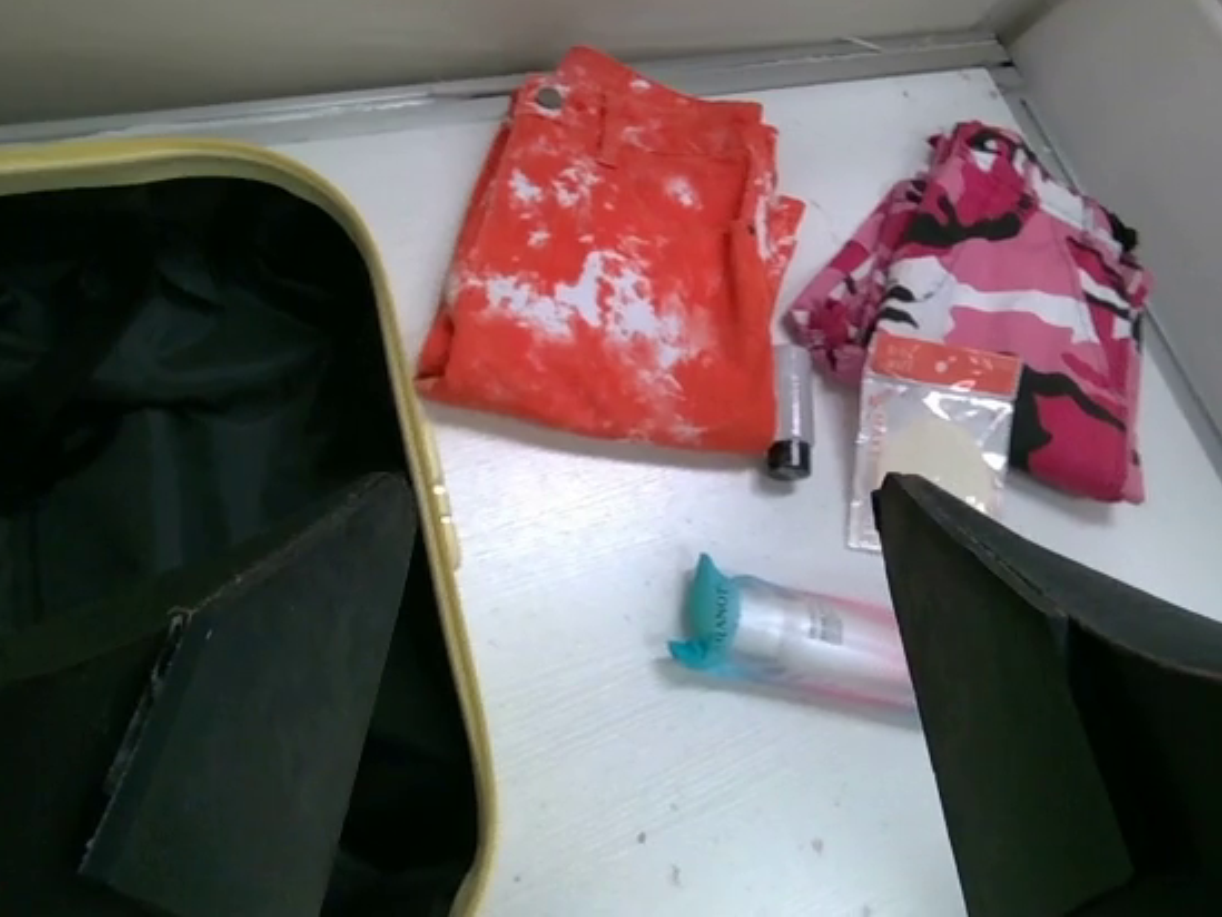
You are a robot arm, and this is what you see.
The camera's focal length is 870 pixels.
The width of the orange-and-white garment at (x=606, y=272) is 219 millimeters.
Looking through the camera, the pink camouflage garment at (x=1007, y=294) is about 691 millimeters away.
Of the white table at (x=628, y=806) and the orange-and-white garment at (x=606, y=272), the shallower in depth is the white table.
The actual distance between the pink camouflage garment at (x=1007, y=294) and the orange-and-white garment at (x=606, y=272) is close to 327 millimeters.
